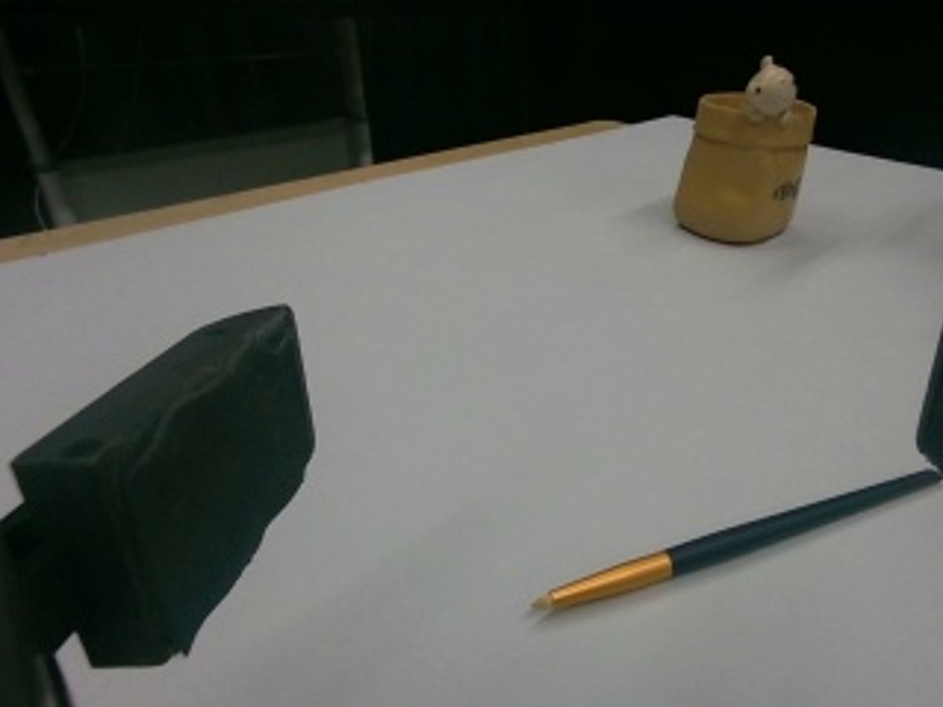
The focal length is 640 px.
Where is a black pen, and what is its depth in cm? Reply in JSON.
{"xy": [714, 549], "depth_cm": 18.4}
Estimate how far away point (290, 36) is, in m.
1.539
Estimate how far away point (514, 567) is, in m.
0.184
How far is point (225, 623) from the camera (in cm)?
16.4
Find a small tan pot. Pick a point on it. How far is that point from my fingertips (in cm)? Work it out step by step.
Where the fingertips would meet: pixel (626, 365), depth ≈ 11.2 cm
Small tan pot: pixel (735, 198), depth ≈ 38.8 cm
Ahead = object depth − fingertip depth = 38.8 − 11.2 = 27.6 cm
Right of the fingertips ≈ 9.1 cm
Down from the fingertips ≈ -9.6 cm
Distance = √(ahead² + right² + down²) = √(27.6² + 9.1² + (-9.6)²) = 30.6 cm
